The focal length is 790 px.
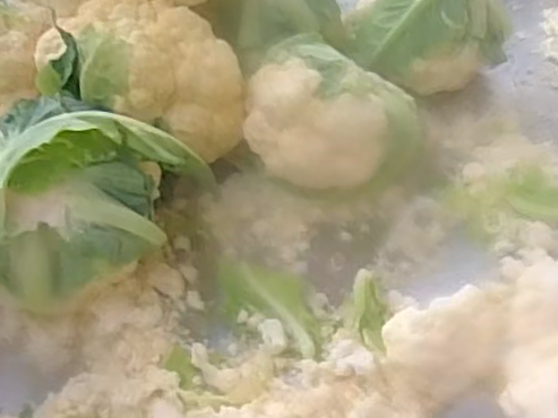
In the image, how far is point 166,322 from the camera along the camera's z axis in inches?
25.27

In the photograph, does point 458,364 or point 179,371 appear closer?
point 458,364

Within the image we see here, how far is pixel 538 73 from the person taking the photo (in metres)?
0.860

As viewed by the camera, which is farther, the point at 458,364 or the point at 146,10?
the point at 146,10

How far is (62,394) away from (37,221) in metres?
0.131

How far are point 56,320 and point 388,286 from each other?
0.904 ft

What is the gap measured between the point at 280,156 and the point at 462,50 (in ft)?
0.763

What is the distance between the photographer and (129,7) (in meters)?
0.636

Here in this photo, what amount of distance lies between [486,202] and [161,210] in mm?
295

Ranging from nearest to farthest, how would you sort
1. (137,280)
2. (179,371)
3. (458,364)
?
1. (458,364)
2. (179,371)
3. (137,280)

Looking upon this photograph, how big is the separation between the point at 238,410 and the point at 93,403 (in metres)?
0.113

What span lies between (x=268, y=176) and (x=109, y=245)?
17.5 cm

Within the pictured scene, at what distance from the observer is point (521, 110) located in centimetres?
80.8

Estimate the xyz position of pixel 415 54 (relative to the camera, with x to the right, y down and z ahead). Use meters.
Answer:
(0.135, -0.152, 0.759)

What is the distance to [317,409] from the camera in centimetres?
56.6

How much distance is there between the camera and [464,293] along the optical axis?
54.4cm

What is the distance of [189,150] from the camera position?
0.683 meters

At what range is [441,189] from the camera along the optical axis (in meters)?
0.747

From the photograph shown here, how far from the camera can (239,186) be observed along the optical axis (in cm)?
71.1

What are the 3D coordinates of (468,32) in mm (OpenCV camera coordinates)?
(186, -174, 755)

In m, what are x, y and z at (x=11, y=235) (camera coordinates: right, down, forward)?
(-0.187, 0.018, 0.568)

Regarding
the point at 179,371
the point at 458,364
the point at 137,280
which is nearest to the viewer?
the point at 458,364
